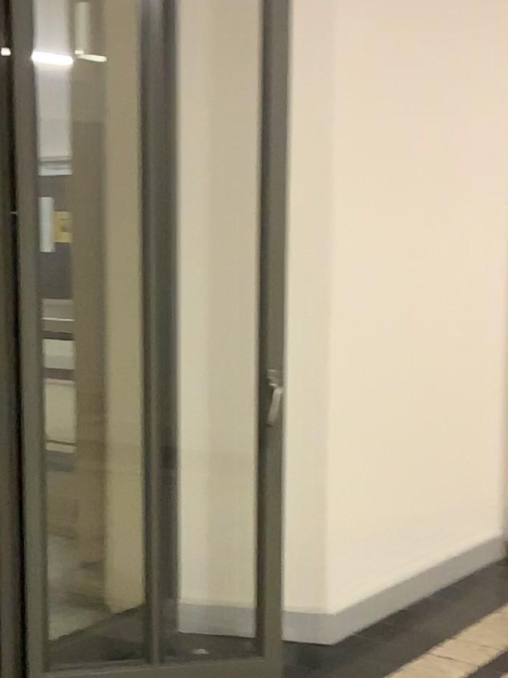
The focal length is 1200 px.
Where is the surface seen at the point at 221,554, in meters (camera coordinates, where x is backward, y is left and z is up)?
(-4.43, 0.12, -0.80)

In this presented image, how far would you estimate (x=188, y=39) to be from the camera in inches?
167

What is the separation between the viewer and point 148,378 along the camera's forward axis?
3745 millimetres

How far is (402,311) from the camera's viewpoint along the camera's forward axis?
4.73 metres

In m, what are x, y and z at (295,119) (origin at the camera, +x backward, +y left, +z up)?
(-4.12, -0.14, 0.73)

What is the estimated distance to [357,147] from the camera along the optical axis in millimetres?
4371

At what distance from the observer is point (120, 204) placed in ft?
11.9

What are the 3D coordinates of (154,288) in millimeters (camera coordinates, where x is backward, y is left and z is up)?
(-3697, 306, 153)

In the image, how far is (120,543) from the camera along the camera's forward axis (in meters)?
4.17

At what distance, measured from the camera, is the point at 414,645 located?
4.37 meters

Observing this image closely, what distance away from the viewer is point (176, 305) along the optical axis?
4.21 m

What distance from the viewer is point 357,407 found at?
448 cm
